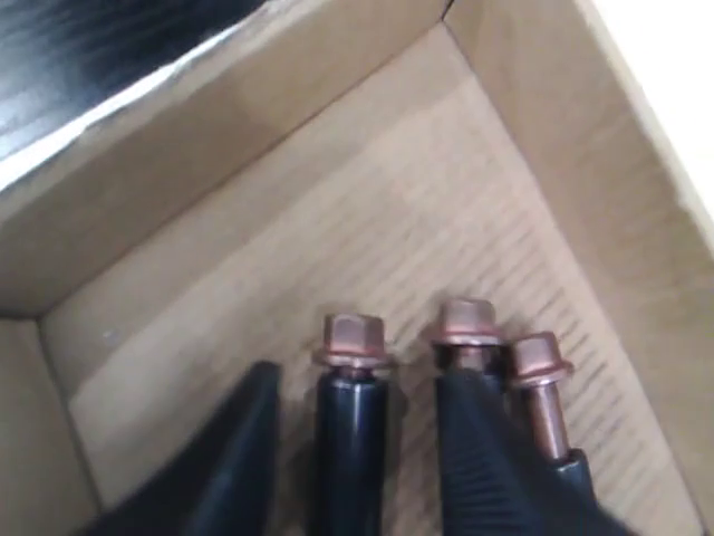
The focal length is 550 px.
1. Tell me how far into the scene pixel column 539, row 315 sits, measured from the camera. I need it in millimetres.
About 141 mm
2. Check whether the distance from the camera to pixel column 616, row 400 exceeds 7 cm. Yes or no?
Yes
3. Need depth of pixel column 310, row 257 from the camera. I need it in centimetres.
About 13.2 cm
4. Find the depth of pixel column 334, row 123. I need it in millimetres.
About 140 mm
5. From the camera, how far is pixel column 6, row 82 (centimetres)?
About 10.5 cm
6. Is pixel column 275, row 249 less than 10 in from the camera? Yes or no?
Yes
